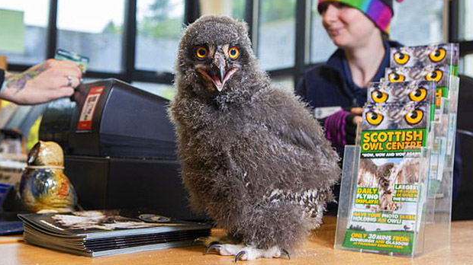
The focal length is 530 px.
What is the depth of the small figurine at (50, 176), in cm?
103.5
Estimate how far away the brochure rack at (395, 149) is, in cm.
84.0
